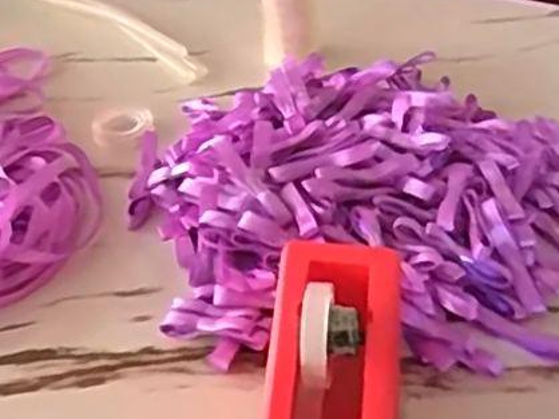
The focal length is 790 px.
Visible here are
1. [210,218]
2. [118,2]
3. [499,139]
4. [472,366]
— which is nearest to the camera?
[472,366]

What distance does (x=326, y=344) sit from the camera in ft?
1.171

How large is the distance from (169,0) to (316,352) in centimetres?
59.9

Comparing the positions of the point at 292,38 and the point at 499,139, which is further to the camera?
the point at 292,38

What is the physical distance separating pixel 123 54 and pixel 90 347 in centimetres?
34.8

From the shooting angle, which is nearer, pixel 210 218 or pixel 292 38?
pixel 210 218

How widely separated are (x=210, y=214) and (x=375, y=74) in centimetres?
18.2

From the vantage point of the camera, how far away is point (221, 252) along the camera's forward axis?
0.472 m

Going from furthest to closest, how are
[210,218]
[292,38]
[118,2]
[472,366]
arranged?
[118,2] > [292,38] > [210,218] > [472,366]

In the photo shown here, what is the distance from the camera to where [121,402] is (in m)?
0.418

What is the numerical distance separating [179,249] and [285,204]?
7.2 cm

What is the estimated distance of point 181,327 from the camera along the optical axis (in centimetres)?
44.5

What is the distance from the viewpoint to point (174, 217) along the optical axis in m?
0.504

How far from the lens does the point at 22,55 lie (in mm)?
709

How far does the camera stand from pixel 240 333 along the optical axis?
1.422ft

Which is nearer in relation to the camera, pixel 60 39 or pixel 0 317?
pixel 0 317

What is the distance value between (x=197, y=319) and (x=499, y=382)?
0.532 feet

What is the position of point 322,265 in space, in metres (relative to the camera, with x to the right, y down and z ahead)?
(0.021, 0.027, 0.394)

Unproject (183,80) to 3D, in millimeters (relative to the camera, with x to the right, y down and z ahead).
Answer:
(-84, -112, 675)

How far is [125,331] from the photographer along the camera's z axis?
451 millimetres

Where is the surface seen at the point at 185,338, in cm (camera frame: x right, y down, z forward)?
(-5.3, 7.1, 44.2)

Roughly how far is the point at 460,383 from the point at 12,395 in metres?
0.235

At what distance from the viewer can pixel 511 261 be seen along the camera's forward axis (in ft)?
1.506
